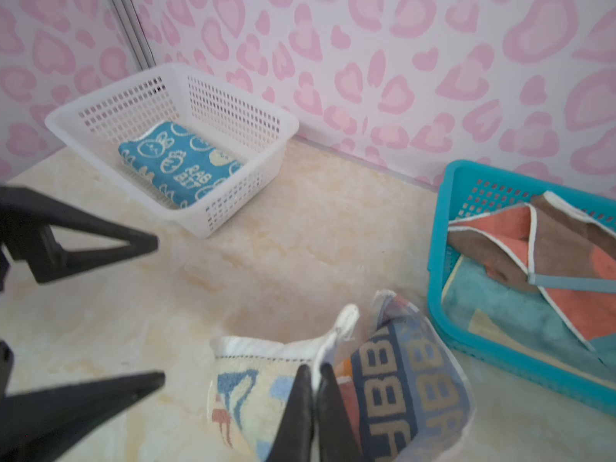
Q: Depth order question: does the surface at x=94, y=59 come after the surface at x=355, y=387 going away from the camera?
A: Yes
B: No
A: A
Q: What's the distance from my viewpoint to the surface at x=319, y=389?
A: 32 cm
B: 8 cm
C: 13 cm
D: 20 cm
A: B
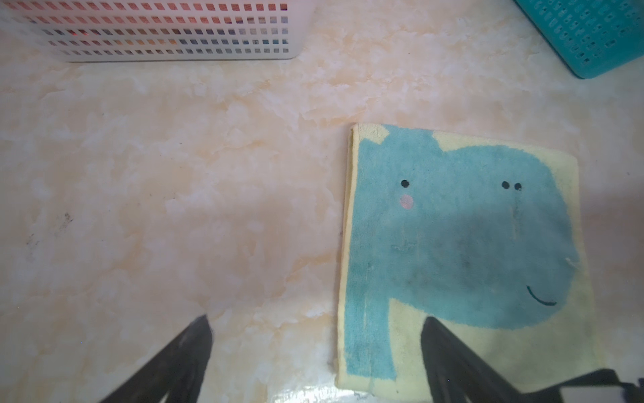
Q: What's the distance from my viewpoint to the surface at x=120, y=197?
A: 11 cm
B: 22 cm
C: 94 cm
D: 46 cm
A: B
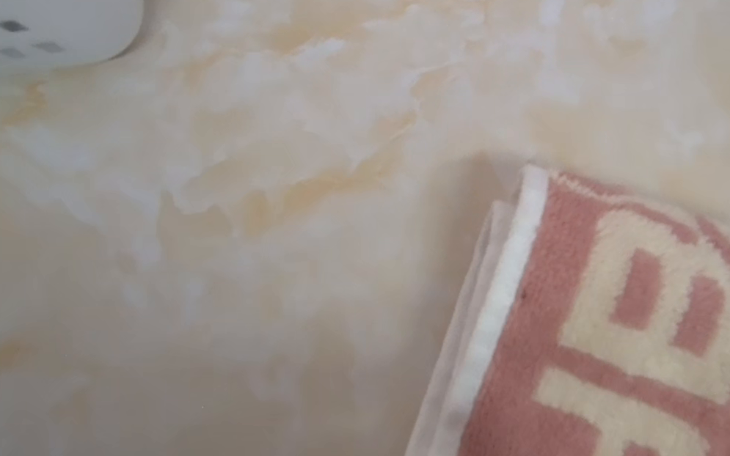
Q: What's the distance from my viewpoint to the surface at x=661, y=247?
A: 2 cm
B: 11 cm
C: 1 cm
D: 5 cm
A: B
